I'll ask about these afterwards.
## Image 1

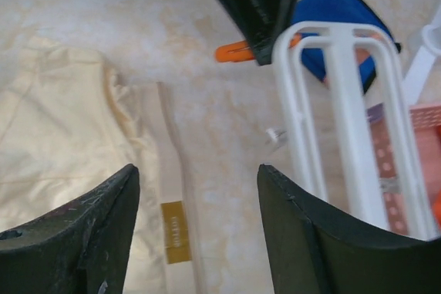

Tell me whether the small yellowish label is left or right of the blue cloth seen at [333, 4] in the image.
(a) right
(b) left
b

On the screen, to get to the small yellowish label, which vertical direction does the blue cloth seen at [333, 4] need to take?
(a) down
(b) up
a

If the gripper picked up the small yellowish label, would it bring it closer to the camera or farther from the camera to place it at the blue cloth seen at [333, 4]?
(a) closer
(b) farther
b

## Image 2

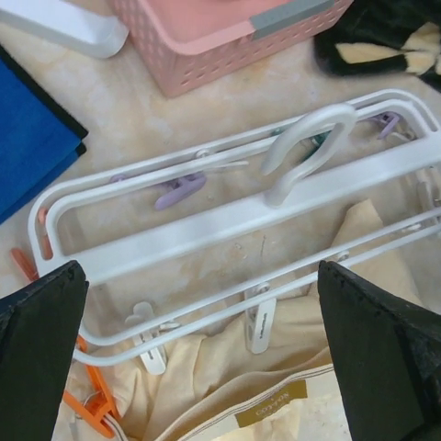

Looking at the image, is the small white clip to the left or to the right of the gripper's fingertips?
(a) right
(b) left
a

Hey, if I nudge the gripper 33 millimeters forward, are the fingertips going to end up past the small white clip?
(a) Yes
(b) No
b

